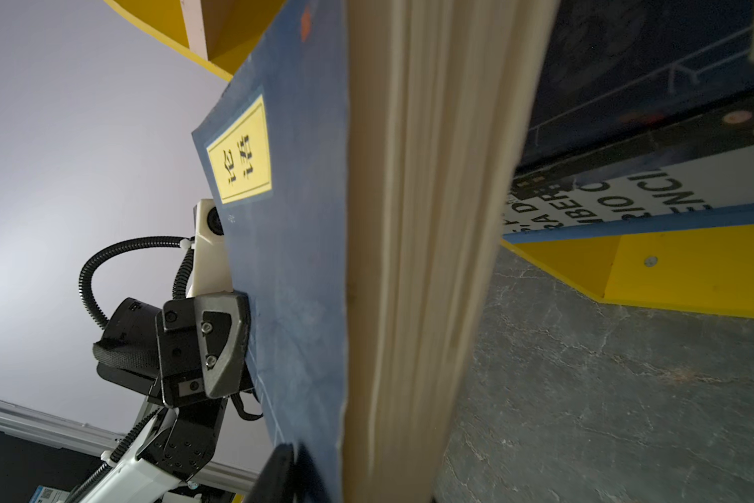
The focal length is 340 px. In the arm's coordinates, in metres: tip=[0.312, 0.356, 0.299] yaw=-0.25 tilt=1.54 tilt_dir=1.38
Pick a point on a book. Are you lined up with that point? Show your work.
Book: at (358, 140)
Where the gripper would land, going straight down: below the picture
Error right in the picture: about 0.073 m
Error up in the picture: about -0.002 m
Picture right, in the arm's axes = (cos(yaw), sin(yaw)) = (cos(-0.25), sin(-0.25)) = (0.969, -0.247)
Picture up, in the arm's axes = (-sin(yaw), cos(yaw)) = (0.247, 0.969)
Move = error right * picture right + error up * picture up = 0.073 * (0.969, -0.247) + (-0.002) * (0.247, 0.969) = (0.070, -0.020) m
New position = tip + move = (0.312, 0.356) + (0.070, -0.020) = (0.382, 0.336) m
Length of the move = sqrt(0.070^2 + (-0.020)^2) = 0.073 m
Lined up (within 0.02 m)? 0.073 >= 0.02, so no
